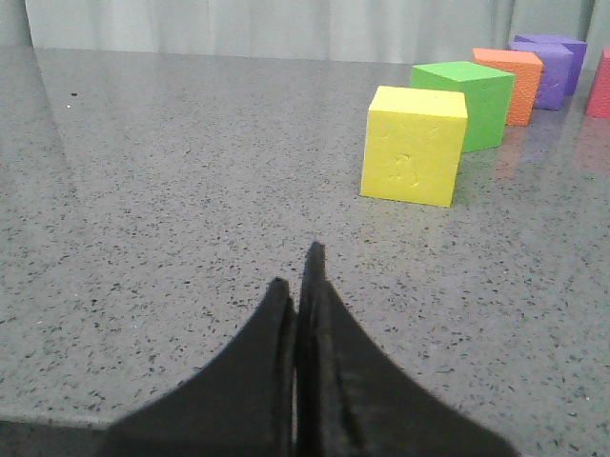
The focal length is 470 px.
**Judging by the image, how wide do you think the yellow cube seen at [416, 126] is?
(A) 5.9 cm (B) 2.0 cm (C) 10.0 cm (D) 3.4 cm**
A

**Which of the two, the yellow cube seen at [416, 126] or the big orange cube seen at [524, 64], is further from the camera?
(A) the big orange cube (B) the yellow cube**
A

**Using depth, how far is the yellow cube seen at [416, 126] from the big orange cube seen at [524, 64]?
(A) 31.2 cm (B) 21.3 cm**
B

